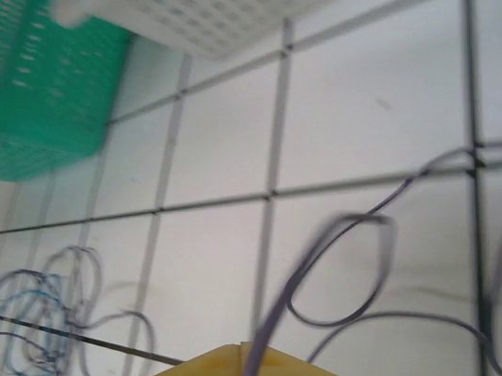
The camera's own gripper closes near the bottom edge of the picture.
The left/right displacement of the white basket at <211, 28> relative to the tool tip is 1.7 cm left.
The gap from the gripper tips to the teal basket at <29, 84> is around 28.9 cm.
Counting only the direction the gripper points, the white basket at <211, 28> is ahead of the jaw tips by 19.5 cm.
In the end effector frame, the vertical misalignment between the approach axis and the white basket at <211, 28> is 8.2 cm up.
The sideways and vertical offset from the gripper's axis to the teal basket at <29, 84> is 16.1 cm left and 4.5 cm up.
